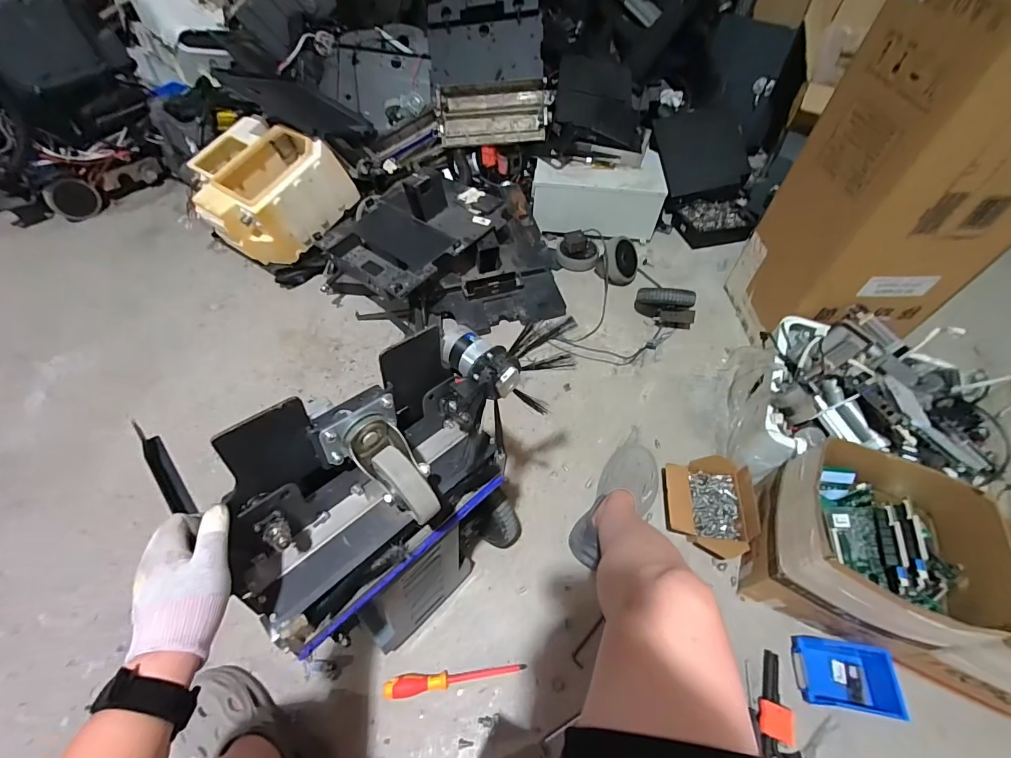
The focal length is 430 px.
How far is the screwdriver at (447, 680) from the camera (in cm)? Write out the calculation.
Edge pixels: (382, 694), (525, 664)
Physical span parallel to the image plane ~ 26.8 cm
Span in the image = sqrt((525 - 382)**2 + (694 - 664)**2) = 146 px
Distance from the camera = focal length * physical span / span in the image = 430 * 26.8 / 146 = 78.9 cm
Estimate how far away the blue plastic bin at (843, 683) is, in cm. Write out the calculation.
Edge pixels: (790, 638), (909, 720)
Physical span parallel to the image plane ~ 26.3 cm
Span in the image = sqrt((909 - 790)**2 + (720 - 638)**2) = 145 px
Distance from the camera = focal length * physical span / span in the image = 430 * 26.3 / 145 = 78.0 cm
